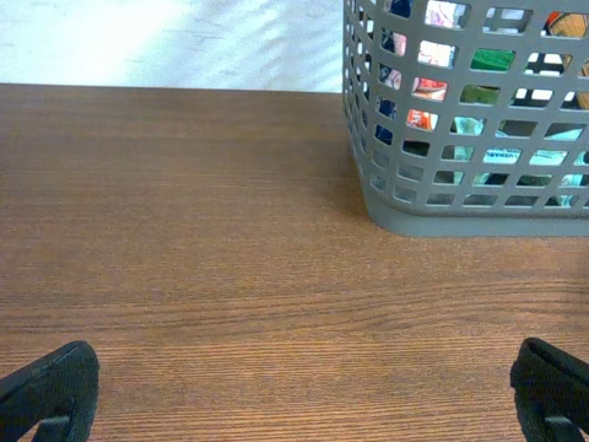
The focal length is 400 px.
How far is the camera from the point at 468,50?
8.95 inches

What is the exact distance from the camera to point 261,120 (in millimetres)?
527

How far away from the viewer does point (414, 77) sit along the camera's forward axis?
25.0cm

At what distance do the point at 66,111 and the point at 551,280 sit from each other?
578mm

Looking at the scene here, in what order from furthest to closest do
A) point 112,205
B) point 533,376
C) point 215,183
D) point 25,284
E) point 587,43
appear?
point 215,183
point 112,205
point 25,284
point 587,43
point 533,376

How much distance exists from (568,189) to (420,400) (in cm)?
21.2

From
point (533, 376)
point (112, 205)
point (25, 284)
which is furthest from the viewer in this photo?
point (112, 205)

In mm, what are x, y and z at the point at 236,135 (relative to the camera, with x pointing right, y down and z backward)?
(-70, -104, -492)

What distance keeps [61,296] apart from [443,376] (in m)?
0.274

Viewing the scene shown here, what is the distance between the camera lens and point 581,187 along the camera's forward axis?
310 mm

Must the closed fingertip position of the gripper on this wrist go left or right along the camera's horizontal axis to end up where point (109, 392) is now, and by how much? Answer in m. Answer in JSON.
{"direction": "left", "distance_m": 0.116}

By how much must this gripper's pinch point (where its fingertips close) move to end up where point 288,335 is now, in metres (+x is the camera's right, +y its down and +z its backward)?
(-0.009, 0.046, -0.182)

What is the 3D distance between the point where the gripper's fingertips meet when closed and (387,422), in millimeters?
170

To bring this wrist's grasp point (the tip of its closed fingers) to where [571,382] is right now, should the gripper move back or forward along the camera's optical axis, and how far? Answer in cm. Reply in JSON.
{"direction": "back", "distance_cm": 2.5}

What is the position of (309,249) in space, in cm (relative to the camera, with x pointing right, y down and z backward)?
(1.4, 2.5, -34.3)

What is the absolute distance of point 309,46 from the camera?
0.564 m

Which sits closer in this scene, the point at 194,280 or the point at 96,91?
the point at 194,280

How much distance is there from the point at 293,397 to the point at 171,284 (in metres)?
0.129

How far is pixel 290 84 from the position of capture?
59.9 cm

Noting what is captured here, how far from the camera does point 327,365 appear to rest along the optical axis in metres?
0.261

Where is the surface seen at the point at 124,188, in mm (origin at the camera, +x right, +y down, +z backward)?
(-166, -32, -401)

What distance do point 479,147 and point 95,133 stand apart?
1.396ft

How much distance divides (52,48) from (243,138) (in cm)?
30.7

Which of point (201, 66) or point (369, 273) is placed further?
point (201, 66)

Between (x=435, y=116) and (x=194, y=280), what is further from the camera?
(x=194, y=280)

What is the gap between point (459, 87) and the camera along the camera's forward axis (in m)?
0.245

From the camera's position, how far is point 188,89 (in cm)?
59.4
